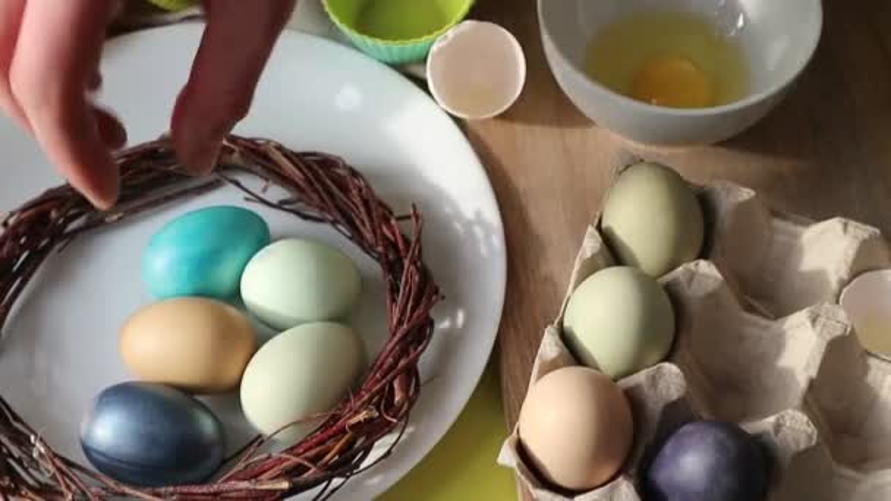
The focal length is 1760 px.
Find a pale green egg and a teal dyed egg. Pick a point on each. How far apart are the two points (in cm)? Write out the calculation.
Pale green egg: at (301, 378), depth ≈ 69.9 cm
Teal dyed egg: at (202, 252), depth ≈ 73.6 cm
Offset in the image plane ≈ 6.7 cm
Depth offset = 73.6 - 69.9 = 3.7 cm
Distance = √(offset in the image plane² + depth offset²) = √(6.7² + 3.7²) = 7.7 cm
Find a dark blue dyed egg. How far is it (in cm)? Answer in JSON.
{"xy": [151, 435], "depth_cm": 69.1}
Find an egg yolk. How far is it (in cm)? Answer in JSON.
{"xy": [673, 84], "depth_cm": 79.0}
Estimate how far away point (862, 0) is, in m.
0.811
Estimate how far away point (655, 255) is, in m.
0.702
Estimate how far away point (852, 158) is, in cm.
77.2
